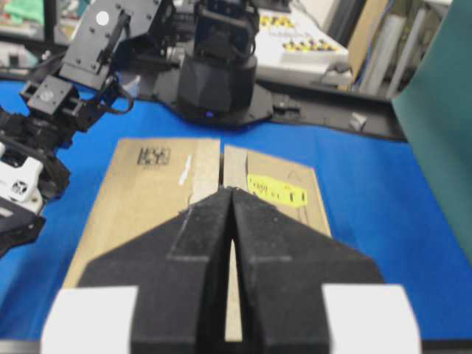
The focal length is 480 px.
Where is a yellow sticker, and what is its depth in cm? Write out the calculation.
Position in the image: (271, 189)
Edge pixels: (247, 182), (307, 201)
Apparent size = sqrt((307 - 247)**2 + (201 - 182)**2) = 63 px
Real size ~ 6.1 cm
Depth = focal length * real size / apparent size = 480 * 6.1 / 63 = 46.5 cm
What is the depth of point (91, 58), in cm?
42.0
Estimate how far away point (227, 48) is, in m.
0.72
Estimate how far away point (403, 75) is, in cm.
308.7
